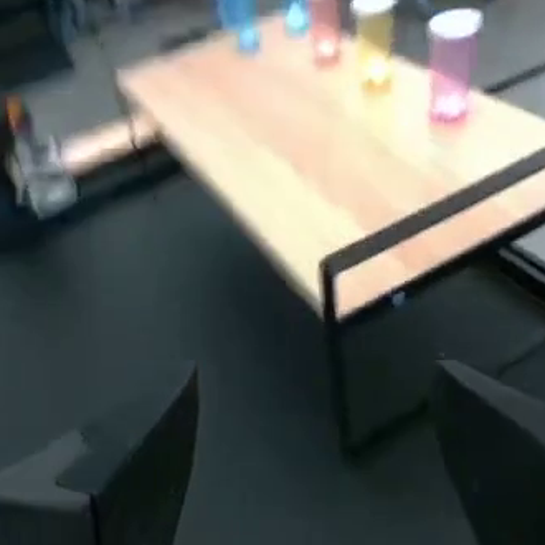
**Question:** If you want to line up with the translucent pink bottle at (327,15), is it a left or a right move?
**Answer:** Right.

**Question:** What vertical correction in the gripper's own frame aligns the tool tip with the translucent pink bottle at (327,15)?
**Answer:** 114 mm up.

